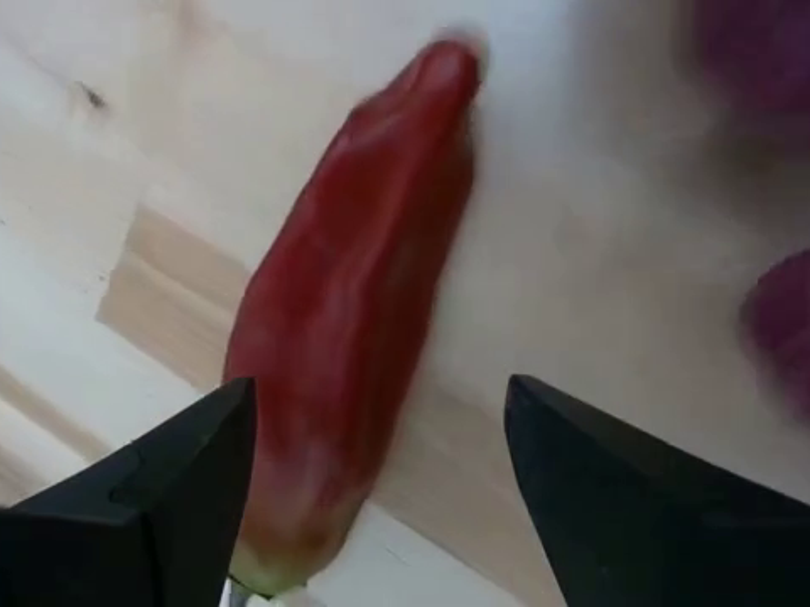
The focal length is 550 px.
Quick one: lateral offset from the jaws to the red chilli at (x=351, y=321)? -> left by 0.006 m
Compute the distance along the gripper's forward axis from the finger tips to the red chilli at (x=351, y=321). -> 0.011 m
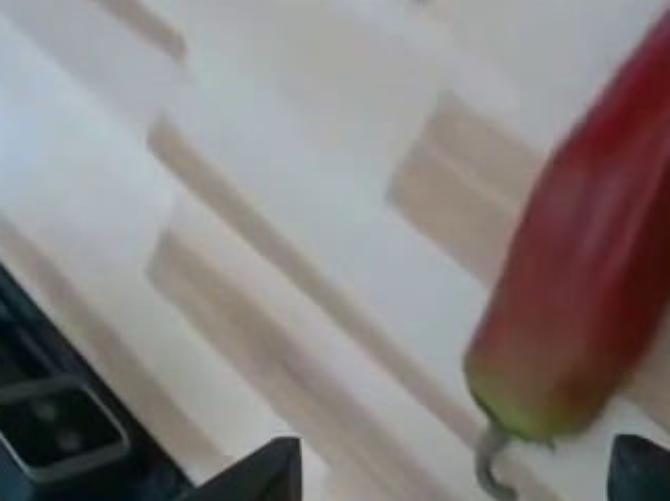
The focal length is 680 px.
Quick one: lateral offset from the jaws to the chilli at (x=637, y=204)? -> right by 0.044 m
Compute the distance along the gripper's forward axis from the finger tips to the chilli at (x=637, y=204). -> 0.057 m
